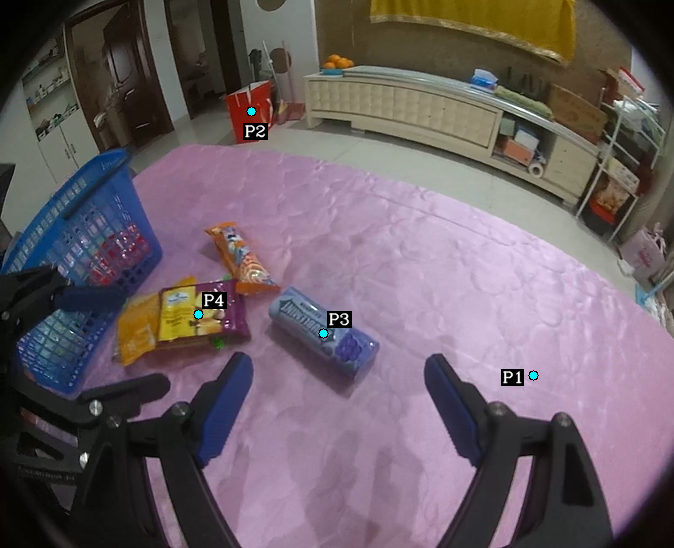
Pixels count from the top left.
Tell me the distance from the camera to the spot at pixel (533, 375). 15.2 centimeters
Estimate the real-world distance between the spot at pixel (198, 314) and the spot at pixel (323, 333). 9.8 centimeters
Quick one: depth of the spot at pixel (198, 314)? 17.5 centimeters
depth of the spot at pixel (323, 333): 16.7 centimeters
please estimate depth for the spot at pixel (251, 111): 122.9 centimeters
